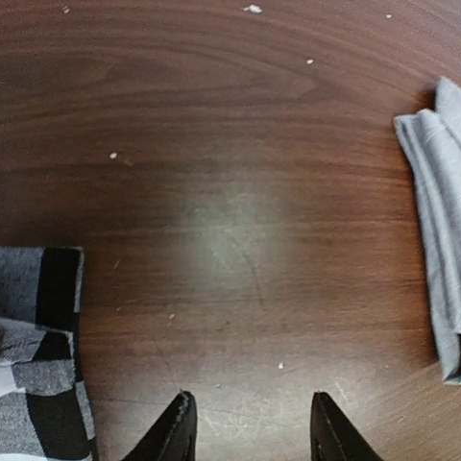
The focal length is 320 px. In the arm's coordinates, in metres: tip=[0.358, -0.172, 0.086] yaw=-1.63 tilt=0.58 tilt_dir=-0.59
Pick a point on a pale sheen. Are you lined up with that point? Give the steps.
Pale sheen: pixel (223, 230)
Spot straight below the gripper: (206, 346)
Gap right in the image: about 0.009 m
Gap up in the image: about 0.064 m
Image right, in the arm's axes = (cos(yaw), sin(yaw)) = (cos(-1.63), sin(-1.63)) = (-0.059, -0.998)
Image up, in the arm's axes = (-sin(yaw), cos(yaw)) = (0.998, -0.059)
Move = gap right * image right + gap up * image up = 0.009 * (-0.059, -0.998) + 0.064 * (0.998, -0.059) = (0.063, -0.013) m
Target = tip + move = (0.358, -0.172) + (0.063, -0.013) = (0.421, -0.185) m
Length of the move = sqrt(0.063^2 + (-0.013)^2) = 0.064 m
Lined up (within 0.02 m)? 0.064 >= 0.02, so no
